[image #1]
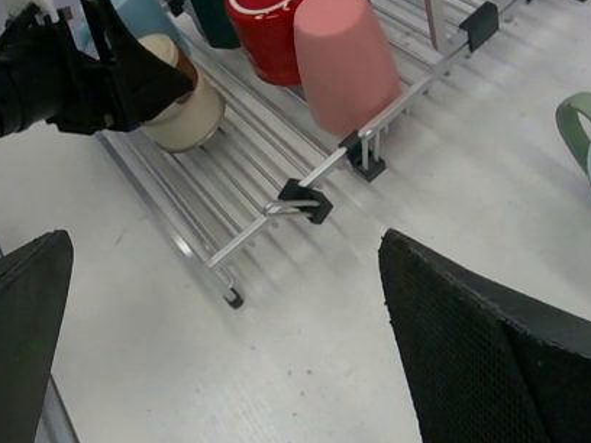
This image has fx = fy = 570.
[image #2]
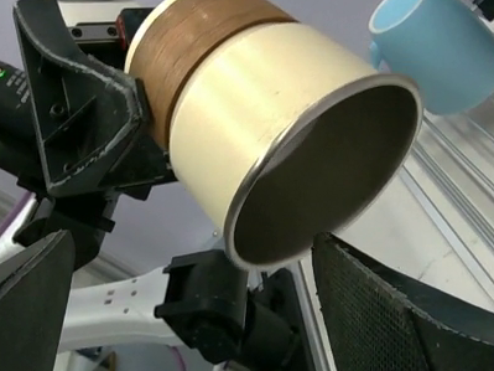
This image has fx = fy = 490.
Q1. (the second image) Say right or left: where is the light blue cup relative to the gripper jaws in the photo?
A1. Right.

